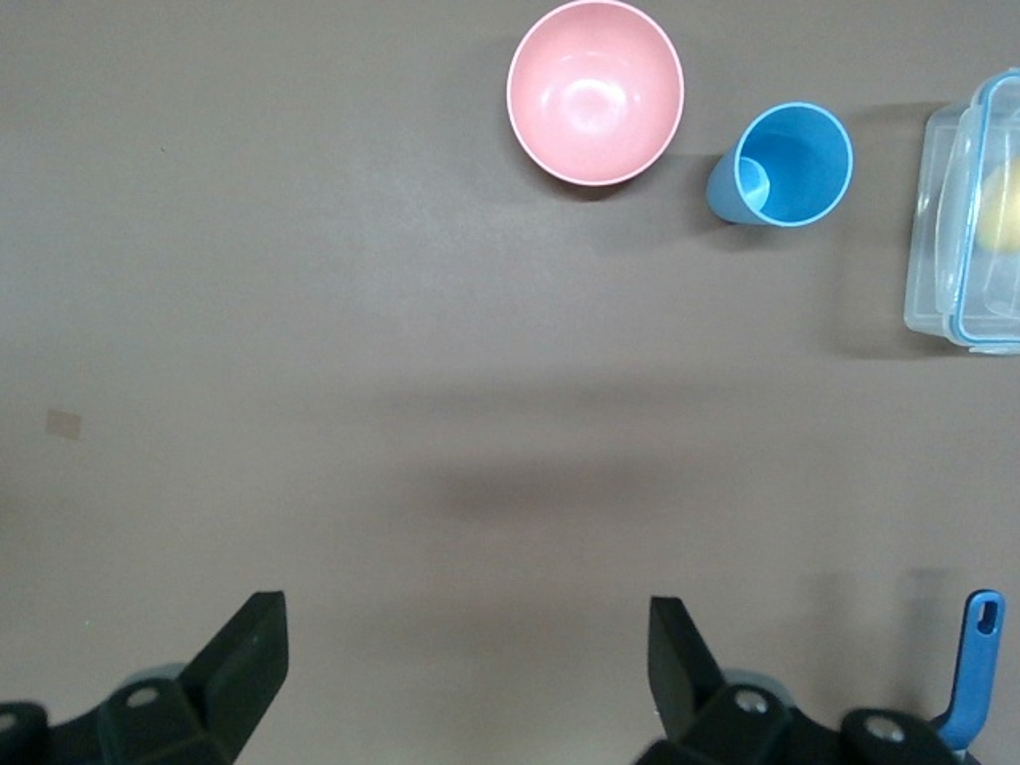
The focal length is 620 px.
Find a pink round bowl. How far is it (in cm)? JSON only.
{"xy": [596, 75], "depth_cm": 49.7}
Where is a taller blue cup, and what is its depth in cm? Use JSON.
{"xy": [788, 171], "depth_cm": 49.3}
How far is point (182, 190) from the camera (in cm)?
52.4
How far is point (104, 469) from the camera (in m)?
0.56
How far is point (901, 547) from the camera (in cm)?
58.1
